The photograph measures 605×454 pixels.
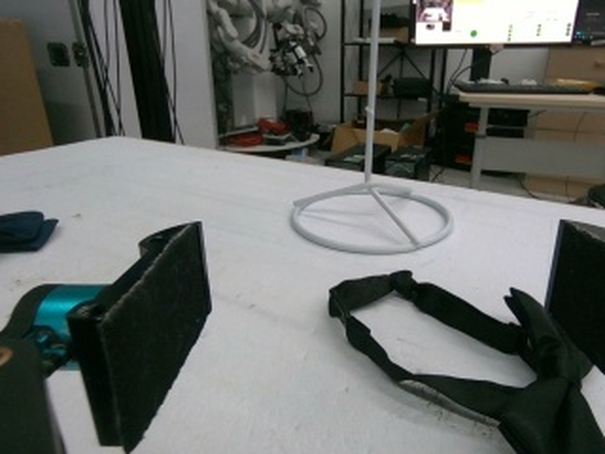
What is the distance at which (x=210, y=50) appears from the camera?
2.760 m

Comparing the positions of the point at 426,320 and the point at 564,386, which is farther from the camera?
the point at 426,320

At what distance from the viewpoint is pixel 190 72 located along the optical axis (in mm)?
2538

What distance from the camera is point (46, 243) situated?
0.322 meters

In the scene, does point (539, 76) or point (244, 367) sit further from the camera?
point (539, 76)

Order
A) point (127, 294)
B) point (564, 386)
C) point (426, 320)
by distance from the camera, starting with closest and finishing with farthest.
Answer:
point (127, 294) → point (564, 386) → point (426, 320)

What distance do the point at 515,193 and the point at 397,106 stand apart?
1171 millimetres

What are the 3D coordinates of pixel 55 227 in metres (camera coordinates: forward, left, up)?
(0.350, 0.201, -0.001)

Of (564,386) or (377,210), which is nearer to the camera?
(564,386)

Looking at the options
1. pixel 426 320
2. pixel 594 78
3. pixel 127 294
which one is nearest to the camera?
pixel 127 294

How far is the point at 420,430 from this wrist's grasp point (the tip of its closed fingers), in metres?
0.089

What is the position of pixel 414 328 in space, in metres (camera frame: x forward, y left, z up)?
(0.214, -0.060, -0.054)

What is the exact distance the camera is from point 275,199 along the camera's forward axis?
406mm

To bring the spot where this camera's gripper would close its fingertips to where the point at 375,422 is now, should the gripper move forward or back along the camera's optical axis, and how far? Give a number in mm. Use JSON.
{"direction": "forward", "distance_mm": 49}

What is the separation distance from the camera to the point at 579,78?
6.692 feet

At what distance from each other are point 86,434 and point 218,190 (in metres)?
0.294

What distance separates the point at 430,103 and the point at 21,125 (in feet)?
7.816

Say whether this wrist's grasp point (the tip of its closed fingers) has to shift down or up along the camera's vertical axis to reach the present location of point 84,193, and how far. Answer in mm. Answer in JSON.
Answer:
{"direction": "up", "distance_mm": 42}

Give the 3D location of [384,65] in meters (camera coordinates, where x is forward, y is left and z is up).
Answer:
(3.258, -0.667, 1.304)

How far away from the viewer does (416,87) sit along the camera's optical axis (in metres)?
2.844

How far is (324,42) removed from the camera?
3383mm

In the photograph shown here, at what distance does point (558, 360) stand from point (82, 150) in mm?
647

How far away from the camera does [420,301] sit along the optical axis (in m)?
0.227

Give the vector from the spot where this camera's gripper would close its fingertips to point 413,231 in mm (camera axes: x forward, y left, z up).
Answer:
(215, -72, 5)

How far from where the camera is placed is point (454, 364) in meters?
0.188

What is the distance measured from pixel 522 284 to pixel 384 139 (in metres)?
2.348

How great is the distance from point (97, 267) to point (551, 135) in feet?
8.373
